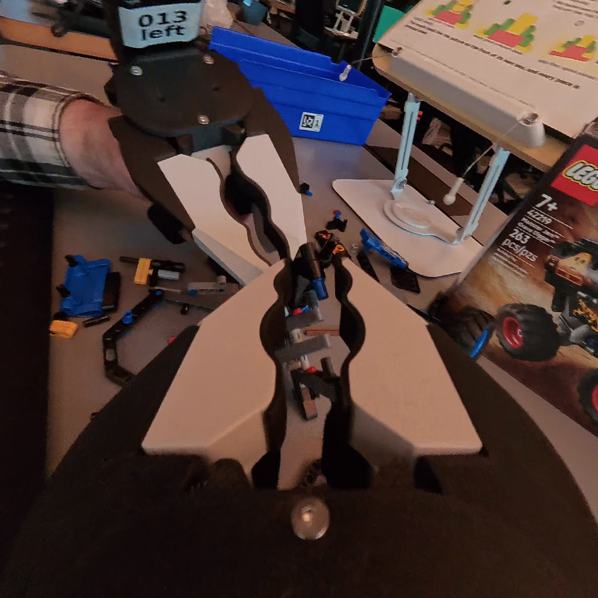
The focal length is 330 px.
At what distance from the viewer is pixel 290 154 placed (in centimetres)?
19.0

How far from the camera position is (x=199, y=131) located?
179mm

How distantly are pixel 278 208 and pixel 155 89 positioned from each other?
9.0 centimetres

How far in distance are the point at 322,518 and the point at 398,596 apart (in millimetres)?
14

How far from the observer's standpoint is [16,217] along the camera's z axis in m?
0.264

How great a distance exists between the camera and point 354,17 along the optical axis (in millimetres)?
2615

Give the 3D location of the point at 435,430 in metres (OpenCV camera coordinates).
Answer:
(0.028, 0.027, 0.066)

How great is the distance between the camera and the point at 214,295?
0.934 feet

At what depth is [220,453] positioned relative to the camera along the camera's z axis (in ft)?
0.212

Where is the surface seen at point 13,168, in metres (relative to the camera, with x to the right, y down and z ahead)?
(-0.221, -0.102, 0.263)

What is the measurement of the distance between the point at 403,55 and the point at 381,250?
22.7 cm

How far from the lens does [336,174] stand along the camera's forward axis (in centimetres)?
52.0

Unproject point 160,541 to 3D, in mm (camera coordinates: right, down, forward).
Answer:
(-20, 35, 48)

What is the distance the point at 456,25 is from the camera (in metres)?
0.359

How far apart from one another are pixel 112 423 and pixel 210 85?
187 mm

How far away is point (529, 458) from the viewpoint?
0.196 feet

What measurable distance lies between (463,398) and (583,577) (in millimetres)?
32

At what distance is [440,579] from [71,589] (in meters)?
0.048
